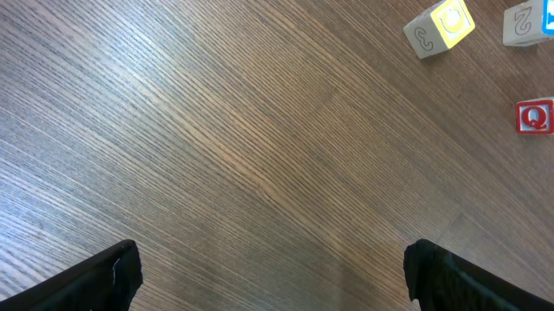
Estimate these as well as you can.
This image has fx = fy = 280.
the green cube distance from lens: Not in the image.
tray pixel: Tray not visible.
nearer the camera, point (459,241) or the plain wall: Plain wall not visible.
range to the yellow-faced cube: 202 mm.
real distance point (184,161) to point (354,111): 134 mm.
